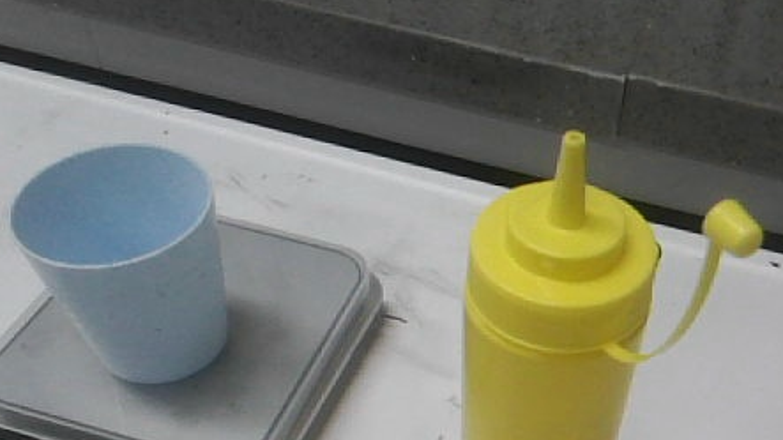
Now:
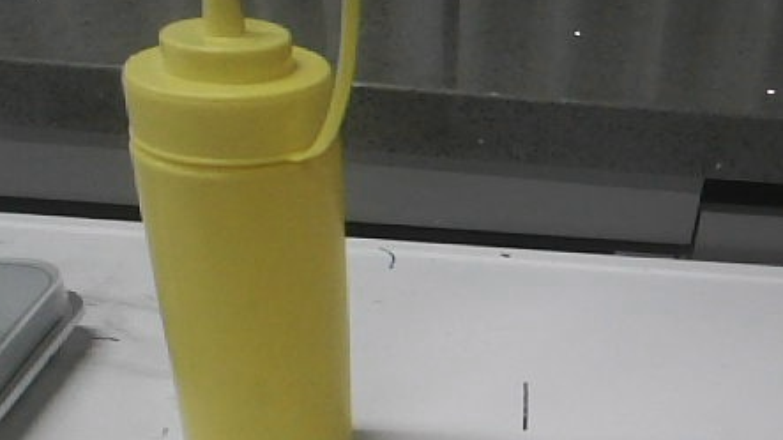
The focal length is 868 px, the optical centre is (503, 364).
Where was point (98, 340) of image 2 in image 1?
[389, 319]
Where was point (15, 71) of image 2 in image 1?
[339, 26]
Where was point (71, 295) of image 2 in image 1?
[373, 283]
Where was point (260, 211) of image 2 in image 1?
[569, 384]
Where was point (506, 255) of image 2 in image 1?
[775, 263]
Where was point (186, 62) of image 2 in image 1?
[528, 257]
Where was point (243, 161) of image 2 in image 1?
[563, 352]
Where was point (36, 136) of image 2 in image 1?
[349, 82]
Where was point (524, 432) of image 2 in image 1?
out of view
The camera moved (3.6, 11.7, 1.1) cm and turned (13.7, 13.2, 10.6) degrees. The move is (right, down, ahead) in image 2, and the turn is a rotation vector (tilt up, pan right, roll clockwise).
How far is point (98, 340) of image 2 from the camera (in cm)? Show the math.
Match in image 1: (389, 319)
Lens distortion: small
Corrected for the turn = (389, 319) rotated by (-13.7, -13.2, -10.6) degrees = (184, 575)
Shift in y = 575 − 340 = 235 px
Pixels from centre = 575 − 364 = 211 px
Depth = (focal length × move down − pixels from centre × move ahead) ÷ shift = (868 × 11.7 − 211 × 1.1) ÷ 235 = (10155.6 − 232.1) ÷ 235 = 9923.5 ÷ 235 = 42.2 cm
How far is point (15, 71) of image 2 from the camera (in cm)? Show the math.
Match in image 1: (339, 26)
Lens distortion: small
Corrected for the turn = (339, 26) rotated by (-13.7, -13.2, -10.6) degrees = (92, 286)
Shift in y = 286 − 71 = 215 px
Pixels from centre = 286 − 364 = -78 px
Depth = (focal length × move down − pixels from centre × move ahead) ÷ shift = (868 × 11.7 − (-78) × 1.1) ÷ 215 = (10155.6 − (-85.8)) ÷ 215 = 10241.4 ÷ 215 = 47.6 cm
